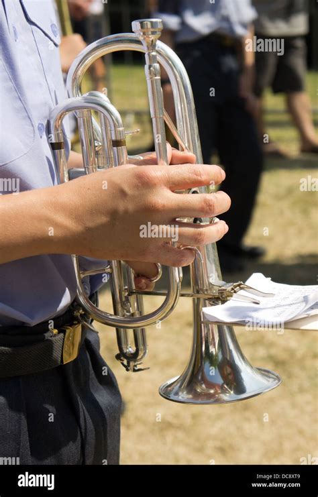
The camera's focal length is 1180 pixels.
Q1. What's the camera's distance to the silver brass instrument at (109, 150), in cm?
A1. 110.4 cm

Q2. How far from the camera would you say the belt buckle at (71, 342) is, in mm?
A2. 1092 mm

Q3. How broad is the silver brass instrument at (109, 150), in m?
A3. 0.135 m

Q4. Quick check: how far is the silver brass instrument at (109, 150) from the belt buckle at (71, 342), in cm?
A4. 18.3 cm

